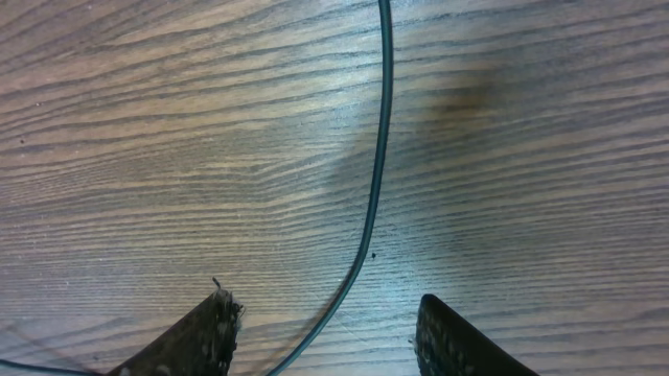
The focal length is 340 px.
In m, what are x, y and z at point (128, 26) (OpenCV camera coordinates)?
(-0.096, -0.075, 0.158)

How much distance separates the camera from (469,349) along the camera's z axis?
0.064 meters

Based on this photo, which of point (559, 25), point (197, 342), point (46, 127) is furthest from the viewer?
point (46, 127)

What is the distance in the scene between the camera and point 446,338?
73 mm

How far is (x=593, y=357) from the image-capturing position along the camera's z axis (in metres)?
0.164

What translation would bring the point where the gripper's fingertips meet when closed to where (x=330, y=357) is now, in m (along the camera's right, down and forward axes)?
(0.000, 0.068, 0.108)

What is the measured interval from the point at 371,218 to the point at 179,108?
109 millimetres

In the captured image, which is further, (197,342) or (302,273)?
(302,273)

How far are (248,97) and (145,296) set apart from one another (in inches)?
6.08

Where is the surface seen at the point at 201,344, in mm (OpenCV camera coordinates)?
(-26, 32, 68)

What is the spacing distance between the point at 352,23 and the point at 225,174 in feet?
0.312

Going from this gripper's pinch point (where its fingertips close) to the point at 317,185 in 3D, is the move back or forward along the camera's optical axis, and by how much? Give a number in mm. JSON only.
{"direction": "forward", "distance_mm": 70}

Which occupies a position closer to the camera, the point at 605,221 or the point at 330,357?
the point at 605,221

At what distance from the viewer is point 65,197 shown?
20.6cm

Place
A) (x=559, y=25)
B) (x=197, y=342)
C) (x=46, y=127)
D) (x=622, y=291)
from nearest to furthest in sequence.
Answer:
(x=197, y=342) < (x=559, y=25) < (x=622, y=291) < (x=46, y=127)

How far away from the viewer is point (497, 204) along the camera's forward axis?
0.149 m

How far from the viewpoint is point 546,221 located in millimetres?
147

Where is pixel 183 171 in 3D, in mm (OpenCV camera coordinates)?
(-79, -8, 180)

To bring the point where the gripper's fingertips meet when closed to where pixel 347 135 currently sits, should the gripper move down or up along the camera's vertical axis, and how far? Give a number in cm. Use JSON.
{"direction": "up", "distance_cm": 5.8}

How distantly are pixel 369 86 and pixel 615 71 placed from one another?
0.090 metres

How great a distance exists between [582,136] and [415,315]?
0.114 m

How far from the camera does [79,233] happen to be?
0.214m

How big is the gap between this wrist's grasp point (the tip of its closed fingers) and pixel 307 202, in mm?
80

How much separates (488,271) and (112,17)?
21.5 cm

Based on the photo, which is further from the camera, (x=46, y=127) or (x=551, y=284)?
(x=46, y=127)

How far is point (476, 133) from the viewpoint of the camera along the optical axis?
0.141m

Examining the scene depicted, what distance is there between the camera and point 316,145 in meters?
0.158
